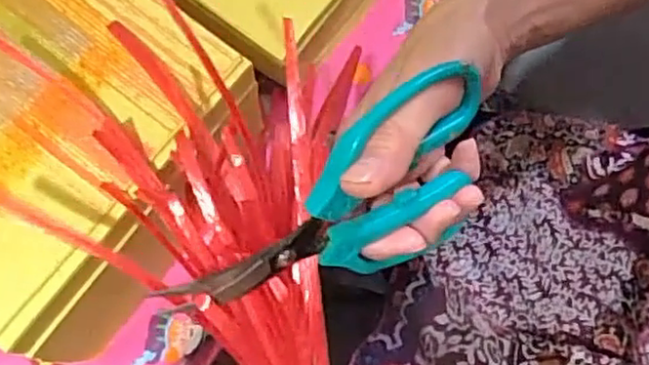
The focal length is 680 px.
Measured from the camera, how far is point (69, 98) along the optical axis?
306 millimetres

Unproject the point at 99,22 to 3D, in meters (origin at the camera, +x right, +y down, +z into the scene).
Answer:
(-0.102, -0.072, 0.316)

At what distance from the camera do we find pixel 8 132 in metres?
0.303

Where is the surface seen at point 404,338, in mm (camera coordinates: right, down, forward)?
(65, 126, 538)

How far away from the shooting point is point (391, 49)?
42.1cm

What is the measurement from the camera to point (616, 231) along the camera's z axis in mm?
436

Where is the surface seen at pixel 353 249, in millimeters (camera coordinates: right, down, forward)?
(13, 29, 289)

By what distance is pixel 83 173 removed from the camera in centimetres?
29.7

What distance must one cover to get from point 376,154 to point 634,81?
48.5 cm

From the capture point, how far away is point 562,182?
1.626 feet

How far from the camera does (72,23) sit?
317mm

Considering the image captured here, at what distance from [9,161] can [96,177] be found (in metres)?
0.039

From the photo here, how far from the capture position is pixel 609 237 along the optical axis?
0.440 m

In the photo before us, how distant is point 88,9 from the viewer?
31.9cm
